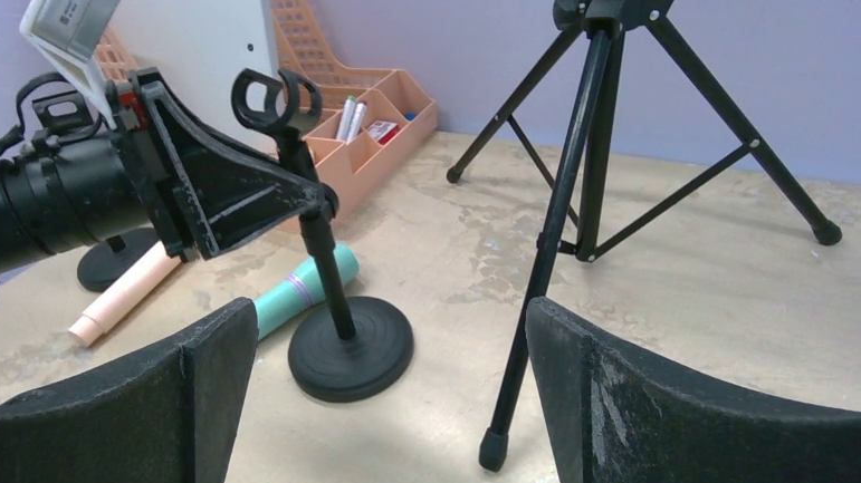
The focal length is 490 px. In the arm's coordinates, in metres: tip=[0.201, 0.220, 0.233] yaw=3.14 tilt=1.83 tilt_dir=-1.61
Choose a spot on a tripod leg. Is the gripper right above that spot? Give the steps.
Tripod leg: pixel (494, 445)
Where the gripper would land: below the picture
Offset right in the picture ≈ 0.037 m
Offset up in the picture ≈ 0.077 m
Picture right, in the arm's axes = (cos(yaw), sin(yaw)) = (cos(3.14), sin(3.14)) = (-1.000, 0.002)
Picture up, in the arm's axes = (-sin(yaw), cos(yaw)) = (-0.002, -1.000)
Move = offset right * picture right + offset up * picture up = 0.037 * (-1.000, 0.002) + 0.077 * (-0.002, -1.000) = (-0.037, -0.077) m
Target = tip + move = (0.201, 0.220) + (-0.037, -0.077) = (0.164, 0.143) m
Distance to move = sqrt((-0.037)^2 + (-0.077)^2) = 0.085 m
Lined up (within 0.02 m)? 0.085 >= 0.02, so no
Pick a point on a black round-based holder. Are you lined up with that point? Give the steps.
Black round-based holder: pixel (353, 339)
Where the gripper would land: below the picture
Offset right in the picture ≈ -0.067 m
Offset up in the picture ≈ 0.188 m
Picture right, in the arm's axes = (cos(yaw), sin(yaw)) = (cos(3.14), sin(3.14)) = (-1.000, 0.002)
Picture up, in the arm's axes = (-sin(yaw), cos(yaw)) = (-0.002, -1.000)
Move = offset right * picture right + offset up * picture up = -0.067 * (-1.000, 0.002) + 0.188 * (-0.002, -1.000) = (0.067, -0.188) m
Target = tip + move = (0.201, 0.220) + (0.067, -0.188) = (0.268, 0.032) m
Distance to move = sqrt(0.067^2 + (-0.188)^2) = 0.200 m
Lined up (within 0.02 m)? 0.200 >= 0.02, so no
